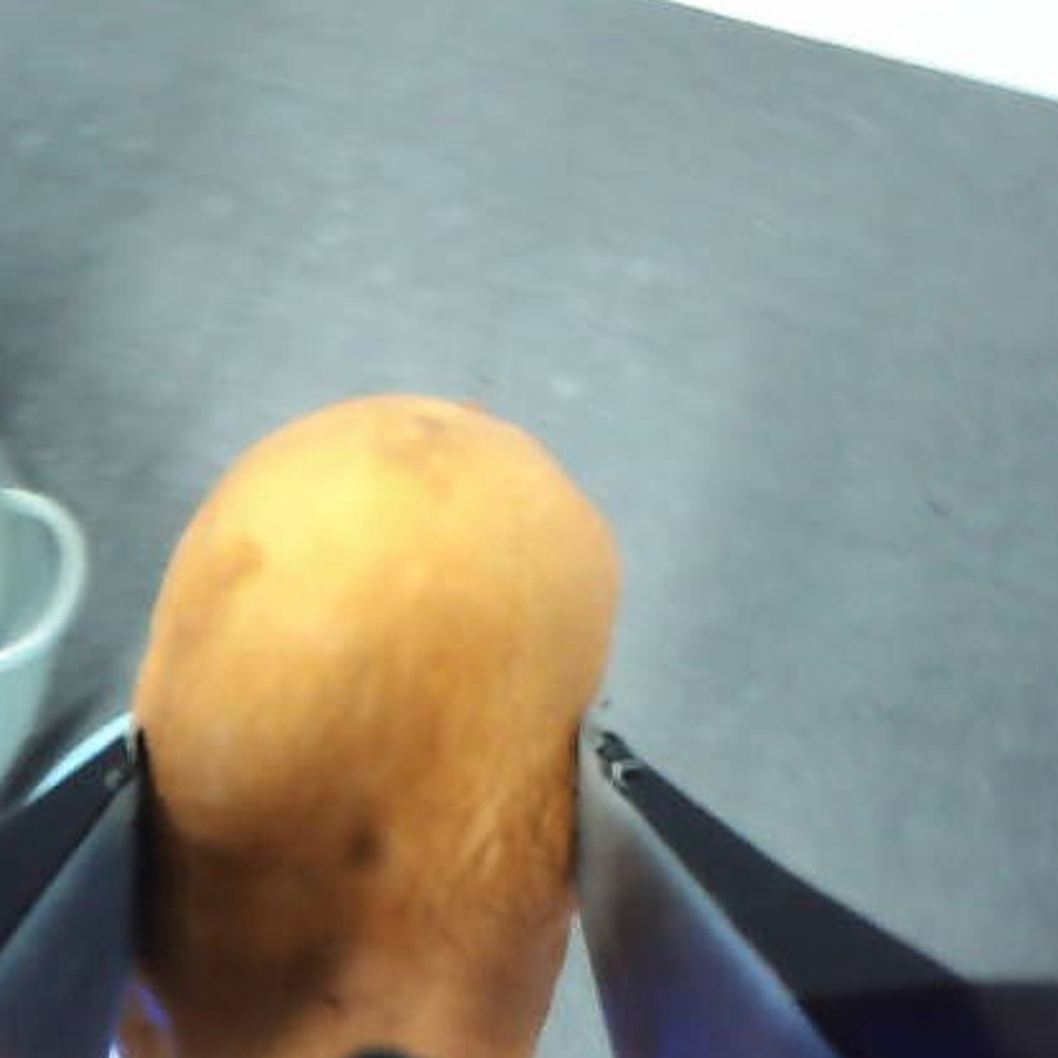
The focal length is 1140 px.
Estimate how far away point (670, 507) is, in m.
0.56
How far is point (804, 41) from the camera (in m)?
0.67
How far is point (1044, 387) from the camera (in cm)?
57.9
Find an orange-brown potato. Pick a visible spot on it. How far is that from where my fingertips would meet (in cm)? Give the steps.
Where the fingertips would meet: pixel (362, 759), depth ~ 13.4 cm
Orange-brown potato: pixel (385, 619), depth ~ 11.2 cm
Forward = object depth - fingertip depth = 11.2 - 13.4 = -2.2 cm
Right of the fingertips ~ 0.2 cm
Down from the fingertips ~ -1.8 cm
Straight-line distance = sqrt(forward**2 + right**2 + down**2) = sqrt((-2.2)**2 + 0.2**2 + (-1.8)**2) = 2.8 cm
